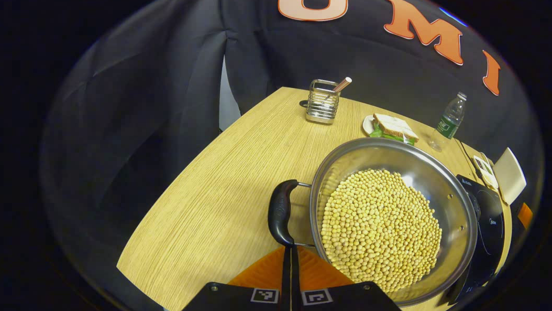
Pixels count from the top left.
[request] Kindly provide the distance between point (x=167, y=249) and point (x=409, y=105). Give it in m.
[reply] About 0.829 meters
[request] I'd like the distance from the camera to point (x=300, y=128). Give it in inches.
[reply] About 13.8 inches
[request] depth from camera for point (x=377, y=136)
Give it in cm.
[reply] About 30.8 centimeters
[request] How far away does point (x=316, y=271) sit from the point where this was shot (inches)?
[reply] About 3.2 inches
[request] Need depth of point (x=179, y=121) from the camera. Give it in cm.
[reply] About 51.1 centimeters
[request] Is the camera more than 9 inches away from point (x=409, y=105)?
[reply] Yes
